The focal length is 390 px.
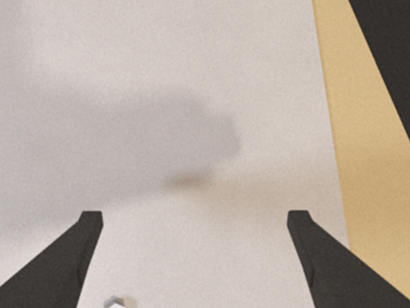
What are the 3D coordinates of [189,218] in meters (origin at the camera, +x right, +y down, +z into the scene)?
(-0.008, 0.032, 0.197)

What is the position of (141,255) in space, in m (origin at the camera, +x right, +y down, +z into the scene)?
(-0.031, 0.049, 0.188)

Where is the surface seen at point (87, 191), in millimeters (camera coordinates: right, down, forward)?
(-54, 17, 177)

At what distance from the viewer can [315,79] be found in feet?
0.723

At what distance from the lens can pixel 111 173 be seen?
181mm

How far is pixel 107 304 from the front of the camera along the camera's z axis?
0.182 m

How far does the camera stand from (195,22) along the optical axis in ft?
0.631

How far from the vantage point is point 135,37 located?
0.596 feet

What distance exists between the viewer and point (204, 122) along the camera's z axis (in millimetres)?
197

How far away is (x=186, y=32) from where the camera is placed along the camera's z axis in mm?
191

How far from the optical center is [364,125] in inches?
9.37

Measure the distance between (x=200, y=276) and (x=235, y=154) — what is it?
0.214 ft

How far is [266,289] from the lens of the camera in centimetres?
21.6
